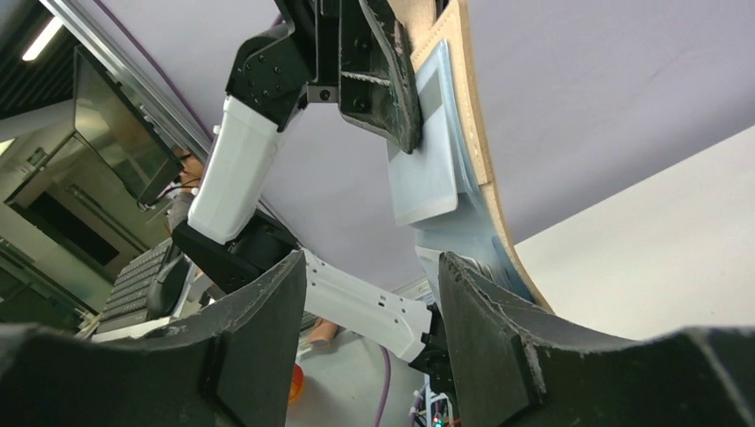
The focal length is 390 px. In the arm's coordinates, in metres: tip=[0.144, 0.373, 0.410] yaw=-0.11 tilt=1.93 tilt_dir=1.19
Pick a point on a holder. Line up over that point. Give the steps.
Holder: at (445, 160)
Spot straight below the gripper: below the image
Error right in the image ≈ 0.043 m
Error up in the image ≈ 0.009 m
Image right, in the arm's axes = (cos(yaw), sin(yaw)) = (cos(-0.11), sin(-0.11)) = (0.994, -0.110)
Image up, in the arm's axes = (-sin(yaw), cos(yaw)) = (0.110, 0.994)
Move = error right × image right + error up × image up = 0.043 × (0.994, -0.110) + 0.009 × (0.110, 0.994) = (0.044, 0.004) m
New position = tip + move = (0.144, 0.373) + (0.044, 0.004) = (0.188, 0.377) m
Length of the move = √(0.044² + 0.004²) = 0.044 m
Lined up already (within 0.02 m)? 0.044 ≥ 0.02, so no
